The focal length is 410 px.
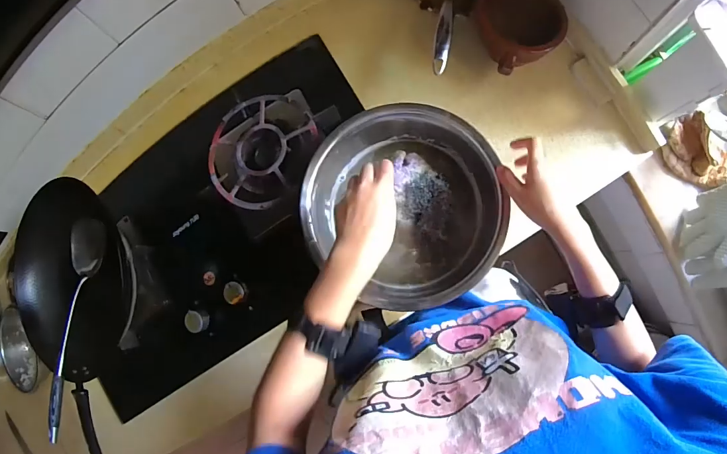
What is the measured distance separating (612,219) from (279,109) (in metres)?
0.788

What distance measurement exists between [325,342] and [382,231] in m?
0.135

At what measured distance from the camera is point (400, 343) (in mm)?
421

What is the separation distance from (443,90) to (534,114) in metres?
0.163

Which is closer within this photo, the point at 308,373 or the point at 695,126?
the point at 308,373

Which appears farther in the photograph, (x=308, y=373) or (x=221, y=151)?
(x=221, y=151)

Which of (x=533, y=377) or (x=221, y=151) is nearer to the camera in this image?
(x=533, y=377)

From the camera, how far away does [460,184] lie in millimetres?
584

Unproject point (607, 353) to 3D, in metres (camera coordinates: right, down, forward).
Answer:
(0.269, 0.144, 0.383)

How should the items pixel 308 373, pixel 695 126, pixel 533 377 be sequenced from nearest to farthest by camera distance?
pixel 533 377
pixel 308 373
pixel 695 126

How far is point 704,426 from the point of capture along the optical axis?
0.169m

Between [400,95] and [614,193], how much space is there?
1.741 ft

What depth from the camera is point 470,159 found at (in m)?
0.583

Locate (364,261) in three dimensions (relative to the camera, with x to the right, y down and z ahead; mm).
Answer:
(1, 35, 423)

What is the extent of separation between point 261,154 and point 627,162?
2.054 ft

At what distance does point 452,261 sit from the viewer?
1.913ft

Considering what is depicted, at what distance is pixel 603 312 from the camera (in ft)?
1.255

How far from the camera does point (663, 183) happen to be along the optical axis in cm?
67.6

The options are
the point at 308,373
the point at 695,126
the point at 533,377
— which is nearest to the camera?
the point at 533,377

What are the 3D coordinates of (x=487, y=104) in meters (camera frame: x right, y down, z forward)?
(0.206, -0.214, 0.655)

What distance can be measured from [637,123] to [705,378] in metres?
0.555

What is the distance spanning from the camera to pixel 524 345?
1.016 ft

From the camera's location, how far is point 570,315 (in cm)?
41.9
